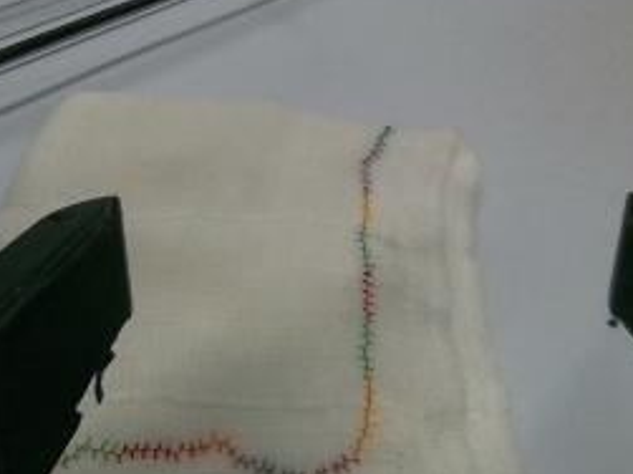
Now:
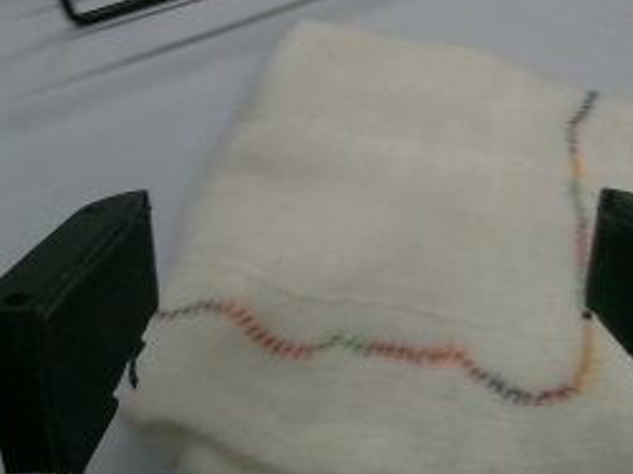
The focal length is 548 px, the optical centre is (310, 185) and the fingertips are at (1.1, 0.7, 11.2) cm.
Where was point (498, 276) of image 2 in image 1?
[272, 345]
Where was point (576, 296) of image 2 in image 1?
[360, 352]
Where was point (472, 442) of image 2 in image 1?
out of view
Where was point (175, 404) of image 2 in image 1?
out of view
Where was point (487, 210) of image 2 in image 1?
[266, 272]
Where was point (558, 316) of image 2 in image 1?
[338, 379]
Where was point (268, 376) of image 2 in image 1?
out of view
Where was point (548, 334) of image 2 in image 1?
[326, 401]
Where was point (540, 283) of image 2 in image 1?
[319, 345]
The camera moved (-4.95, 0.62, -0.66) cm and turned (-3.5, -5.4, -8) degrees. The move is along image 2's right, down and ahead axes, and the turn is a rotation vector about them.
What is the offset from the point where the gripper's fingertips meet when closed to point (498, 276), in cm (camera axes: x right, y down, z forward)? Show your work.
In image 1: (272, 345)
Lens distortion: small
Without the rotation = (272, 345) rotated by (3.5, 5.4, 8) degrees = (305, 306)
Shift in x = 305 - 498 = -193 px
Pixels from centre = 305 - 310 = -5 px
Depth = (focal length * move right - pixels from centre * move ahead) / shift = (548 * (-4.95) - (-5) * (-0.66)) / (-193) = (-2712.6 - 3.3) / (-193) = -2715.9 / (-193) = 14.1 cm
Right of the camera = (x - centre x) * depth / focal length = (498 - 310) * 14.1 / 548 = 4.8 cm
Down from the camera = (y - centre y) * depth / focal length = (276 - 185) * 14.1 / 548 = 2.3 cm
From the fingertips = (right, down, depth) - fingertips = (4.8, 2.3, 14.1) - (1.1, 0.7, 11.2) = (3.7, 1.6, 2.9) cm
Between the fingers? no
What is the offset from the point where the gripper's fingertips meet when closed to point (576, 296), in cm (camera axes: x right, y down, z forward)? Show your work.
In image 1: (360, 352)
Lens distortion: small
Without the rotation = (360, 352) rotated by (3.5, 5.4, 8) degrees = (390, 327)
Shift in x = 390 - 576 = -186 px
Pixels from centre = 390 - 310 = 80 px
Depth = (focal length * move right - pixels from centre * move ahead) / shift = (548 * (-4.95) - 80 * (-0.66)) / (-186) = (-2712.6 - (-52.8)) / (-186) = -2659.8 / (-186) = 14.3 cm
Right of the camera = (x - centre x) * depth / focal length = (576 - 310) * 14.3 / 548 = 6.9 cm
Down from the camera = (y - centre y) * depth / focal length = (296 - 185) * 14.3 / 548 = 2.9 cm
From the fingertips = (right, down, depth) - fingertips = (6.9, 2.9, 14.3) - (1.1, 0.7, 11.2) = (5.8, 2.2, 3.1) cm
Between the fingers? no
